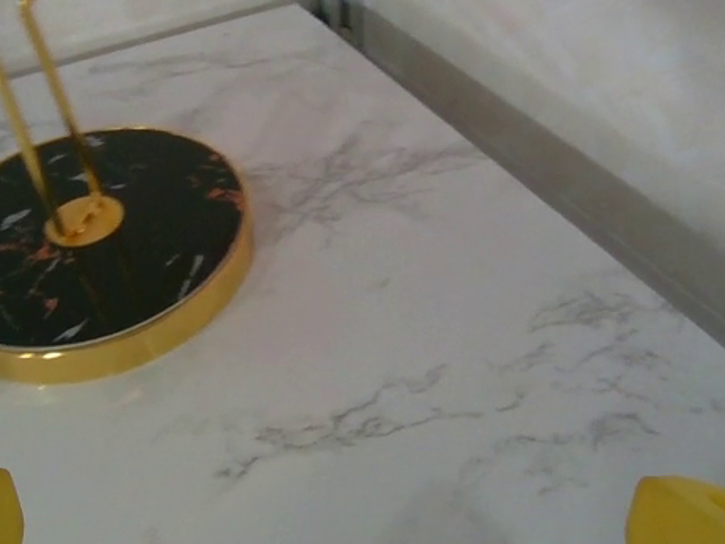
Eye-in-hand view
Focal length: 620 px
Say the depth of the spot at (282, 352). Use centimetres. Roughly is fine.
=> 26
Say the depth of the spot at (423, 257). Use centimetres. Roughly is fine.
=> 30
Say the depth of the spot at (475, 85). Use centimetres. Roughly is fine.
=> 43
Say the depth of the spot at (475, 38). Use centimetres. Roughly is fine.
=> 41
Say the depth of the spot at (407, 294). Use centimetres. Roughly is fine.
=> 28
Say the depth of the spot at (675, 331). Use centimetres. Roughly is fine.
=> 27
